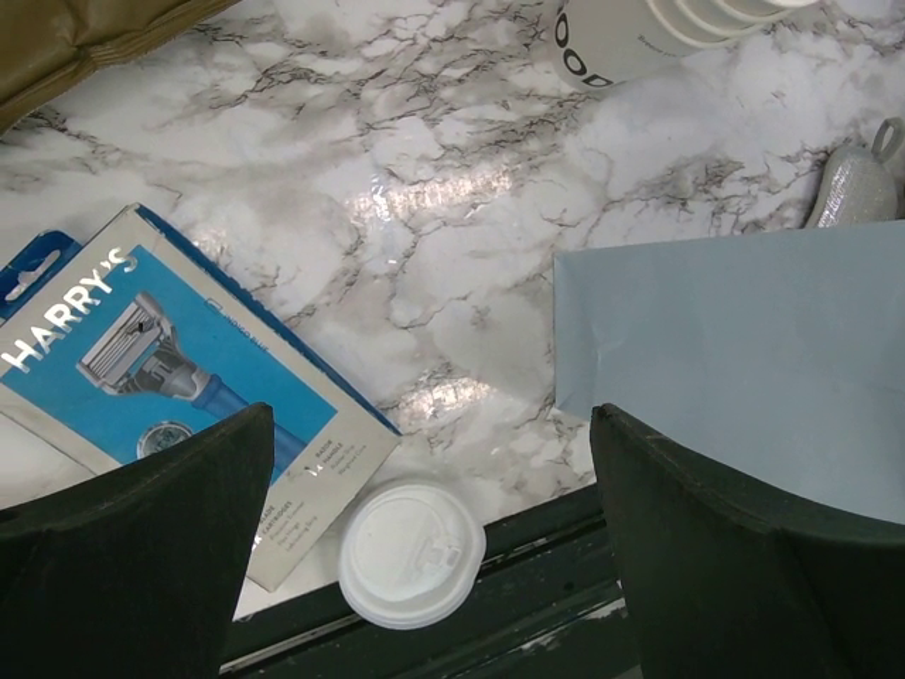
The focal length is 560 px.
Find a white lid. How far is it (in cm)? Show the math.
Location: (413, 543)
Opposite edges: (384, 625), (435, 484)
Size in pixels = sqrt((435 - 384)**2 + (625 - 484)**2) = 150 px
Real size ~ 9.0 cm
Distance from the camera = focal length * real size / size in pixels = 560 * 9.0 / 150 = 33.6 cm
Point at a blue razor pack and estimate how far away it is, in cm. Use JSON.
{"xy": [133, 345], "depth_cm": 27.7}
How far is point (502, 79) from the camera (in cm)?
36.3
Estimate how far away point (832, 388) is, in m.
0.192
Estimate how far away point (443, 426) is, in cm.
36.9
